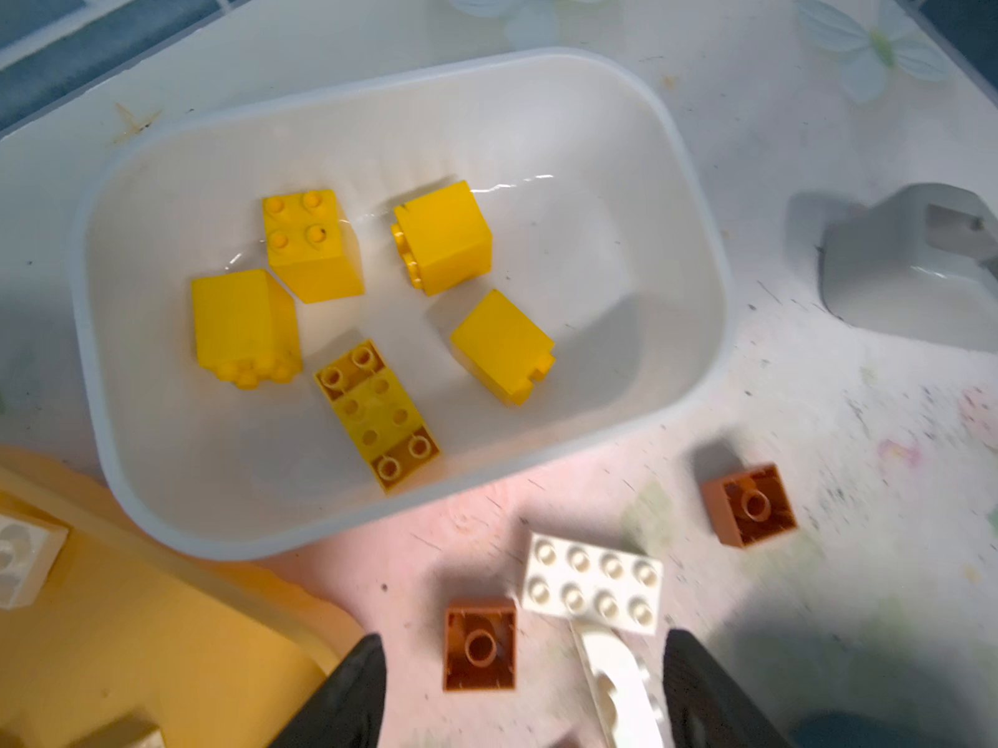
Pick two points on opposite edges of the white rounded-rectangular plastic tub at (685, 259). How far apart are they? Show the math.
Real span: about 24.3 cm
Edges: (86, 386), (698, 179)
Apparent span = sqrt((698 - 86)^2 + (386 - 179)^2) = 646 px
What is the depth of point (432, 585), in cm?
20.6
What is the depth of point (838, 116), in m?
0.281
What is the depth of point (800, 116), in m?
0.277
